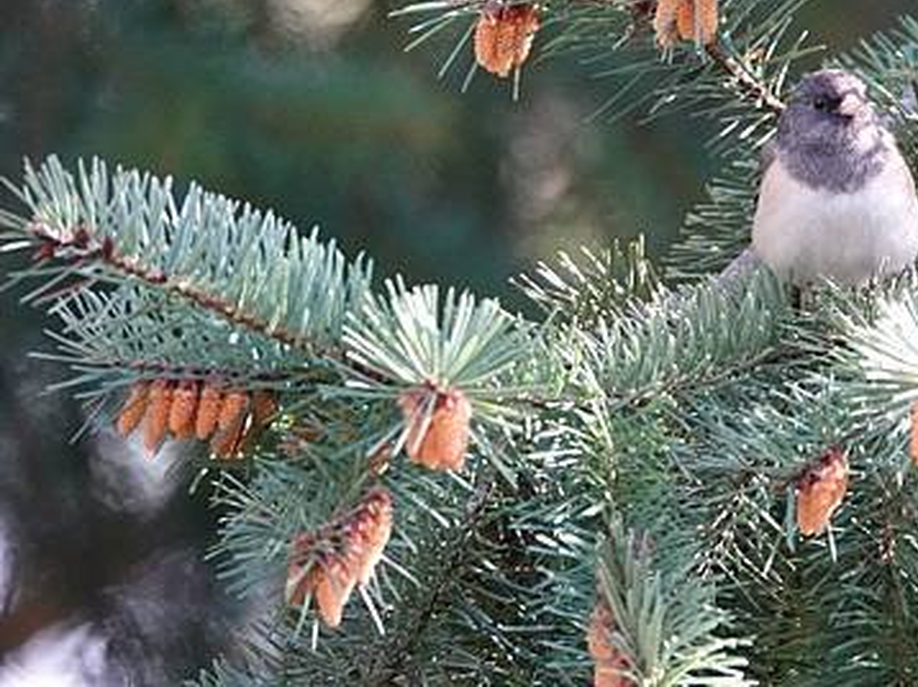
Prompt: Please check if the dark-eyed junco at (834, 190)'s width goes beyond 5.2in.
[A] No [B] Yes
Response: [A]

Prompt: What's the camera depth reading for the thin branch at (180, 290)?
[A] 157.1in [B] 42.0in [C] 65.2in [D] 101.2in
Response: [B]

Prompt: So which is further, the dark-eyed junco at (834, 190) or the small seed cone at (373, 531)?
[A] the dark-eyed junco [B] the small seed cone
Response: [A]

